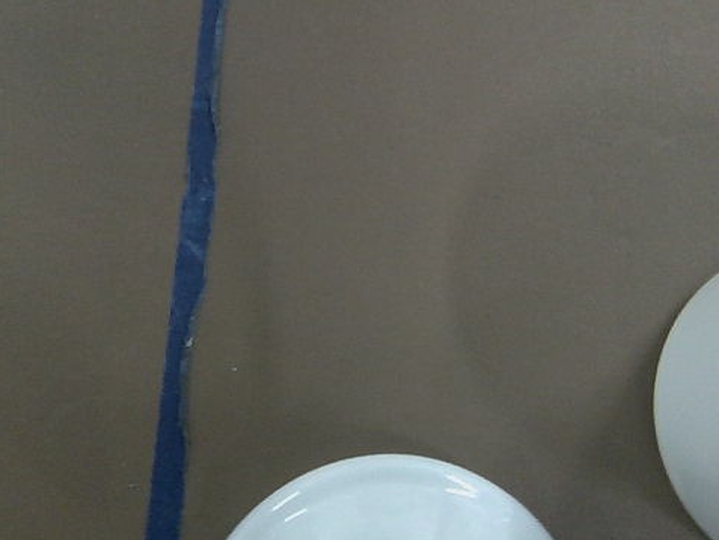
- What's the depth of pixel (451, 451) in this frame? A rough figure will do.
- Somewhere near 0.20m.
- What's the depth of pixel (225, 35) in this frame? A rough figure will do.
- Somewhere near 0.22m.
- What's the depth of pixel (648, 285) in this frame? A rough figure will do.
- Somewhere near 0.21m.
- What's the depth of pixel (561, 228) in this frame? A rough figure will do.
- Somewhere near 0.21m.
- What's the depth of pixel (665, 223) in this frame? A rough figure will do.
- Somewhere near 0.22m.
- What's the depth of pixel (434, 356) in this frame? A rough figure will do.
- Somewhere near 0.21m.
